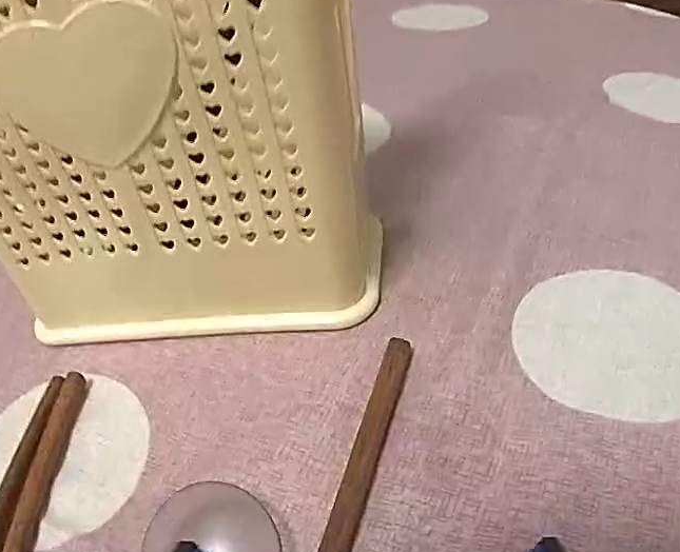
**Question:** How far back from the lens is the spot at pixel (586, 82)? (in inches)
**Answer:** About 13.3 in

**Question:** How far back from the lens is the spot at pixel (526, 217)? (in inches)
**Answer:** About 9.6 in

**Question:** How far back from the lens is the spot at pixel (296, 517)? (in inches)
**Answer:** About 6.3 in

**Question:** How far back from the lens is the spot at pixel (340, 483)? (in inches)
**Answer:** About 6.5 in

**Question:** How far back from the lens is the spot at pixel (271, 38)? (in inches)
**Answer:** About 5.9 in

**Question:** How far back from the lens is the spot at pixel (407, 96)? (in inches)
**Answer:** About 13.5 in

